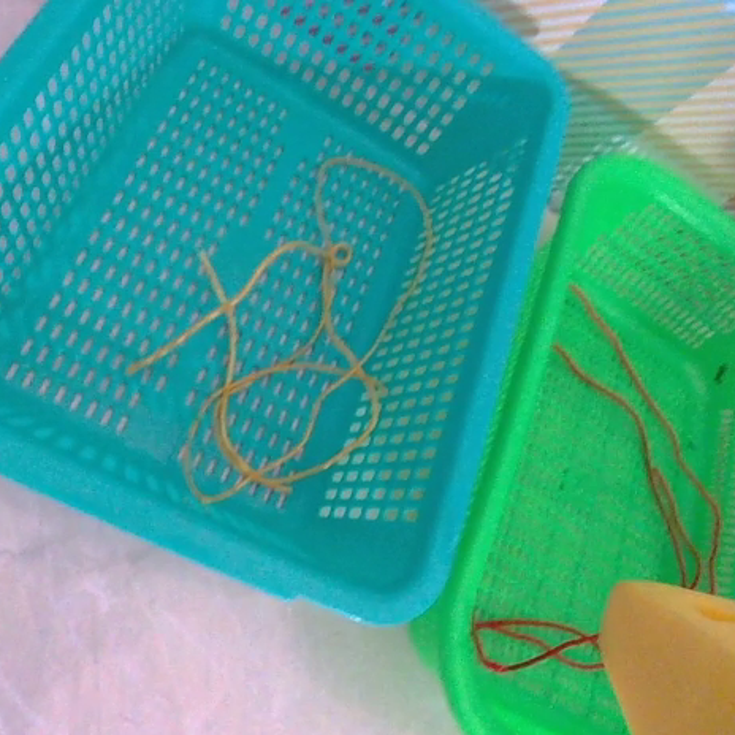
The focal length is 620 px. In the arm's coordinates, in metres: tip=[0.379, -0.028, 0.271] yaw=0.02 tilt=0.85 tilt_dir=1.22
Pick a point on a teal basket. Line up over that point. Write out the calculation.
Teal basket: at (146, 135)
Where the gripper would land: (96, 597)
Offset right in the image ≈ 0.003 m
Offset up in the image ≈ 0.269 m
Image right, in the arm's axes = (cos(yaw), sin(yaw)) = (cos(0.02), sin(0.02)) = (1.000, 0.020)
Image up, in the arm's axes = (-sin(yaw), cos(yaw)) = (-0.020, 1.000)
Move = offset right * image right + offset up * image up = 0.003 * (1.000, 0.020) + 0.269 * (-0.020, 1.000) = (-0.002, 0.269) m
New position = tip + move = (0.379, -0.028) + (-0.002, 0.269) = (0.377, 0.241) m
Distance to move = sqrt((-0.002)^2 + 0.269^2) = 0.269 m
Lined up to begin with (within 0.02 m)? 0.269 >= 0.02, so no
